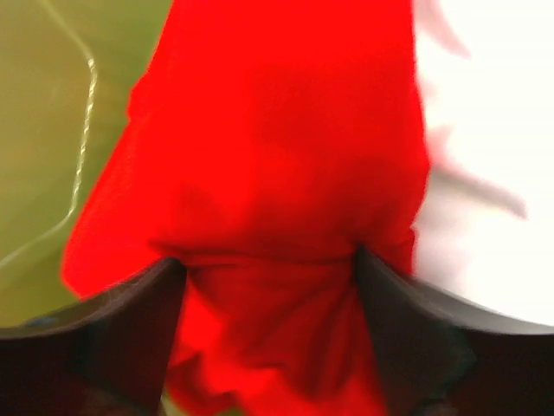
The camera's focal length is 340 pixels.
Depth ordering question: the spot at pixel x=351, y=281 in front of the white cloth seen at x=485, y=173 relative to the camera?
Answer: no
At what distance from the camera does the spot at pixel x=439, y=158 appear? (Unit: cm)
Answer: 12.2 centimeters
Please report the distance between the lens and the bunched red t-shirt seen at x=277, y=131. (Unit: cm)
Answer: 12.2 centimeters
I wonder if the spot at pixel x=345, y=394 is further away from the camera than the spot at pixel x=27, y=262.
Answer: no
How far back from the lens is the spot at pixel x=371, y=210? (Unit: cm)
Answer: 12.4 centimeters
What's the range from the camera to the spot at pixel x=401, y=120? (Unit: cm)
Answer: 12.1 centimeters
Depth to the spot at pixel x=215, y=131, please. (Unit: cm)
Answer: 12.4 centimeters
